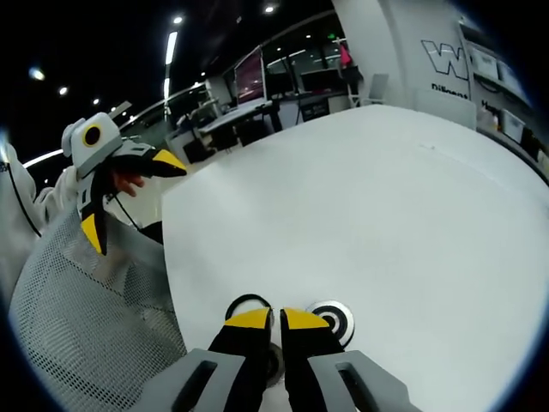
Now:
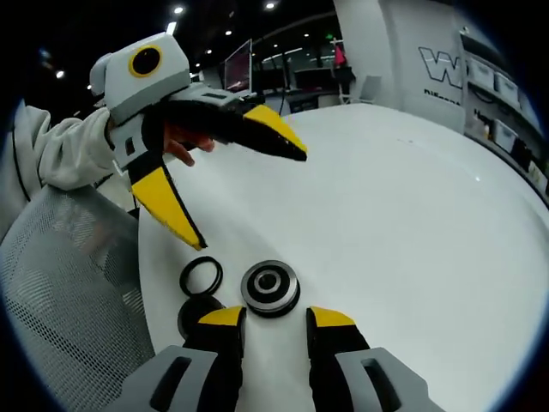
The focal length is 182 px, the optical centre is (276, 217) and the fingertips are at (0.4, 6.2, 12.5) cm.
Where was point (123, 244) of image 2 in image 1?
[140, 263]
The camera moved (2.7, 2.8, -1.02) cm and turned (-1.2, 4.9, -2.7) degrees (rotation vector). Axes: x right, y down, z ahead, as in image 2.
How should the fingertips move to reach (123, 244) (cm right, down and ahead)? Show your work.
Match in image 1: (140, 263)
Lens distortion: too large to triangulate
Depth ≈ 20.2 cm
Right of the camera ≈ -23.5 cm
Down from the camera ≈ 4.1 cm
From the fingertips = (right, down, depth) - fingertips = (-23.5, 4.1, 20.2) - (0.4, 6.2, 12.5) = (-23.9, -2.1, 7.7) cm
Between the fingers? no
